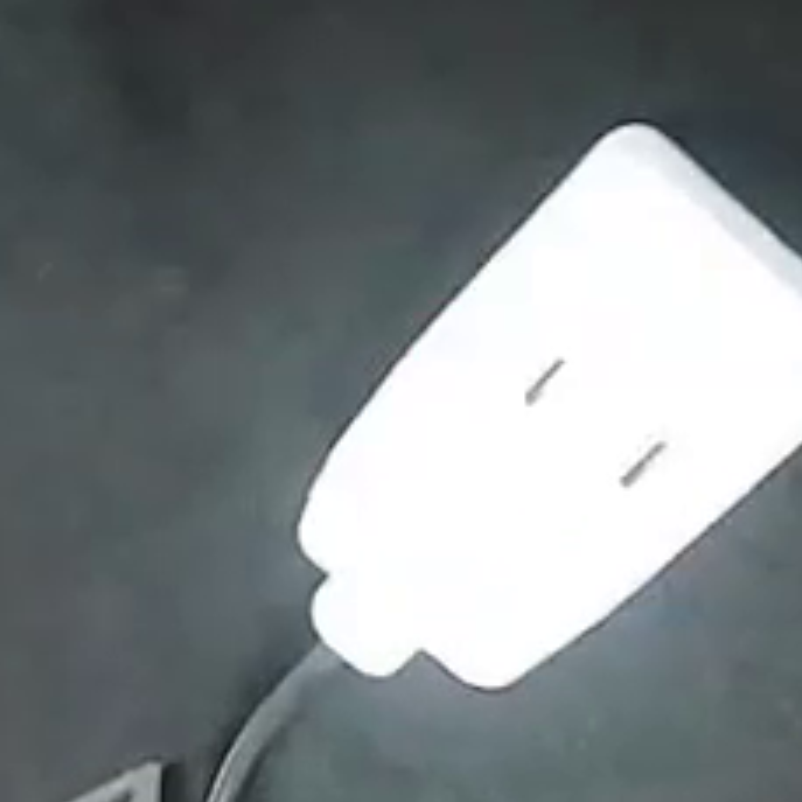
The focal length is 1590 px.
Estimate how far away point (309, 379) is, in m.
0.167
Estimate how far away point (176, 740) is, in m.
0.184
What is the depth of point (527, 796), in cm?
18.0
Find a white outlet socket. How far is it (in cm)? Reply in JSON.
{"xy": [583, 415], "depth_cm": 14.6}
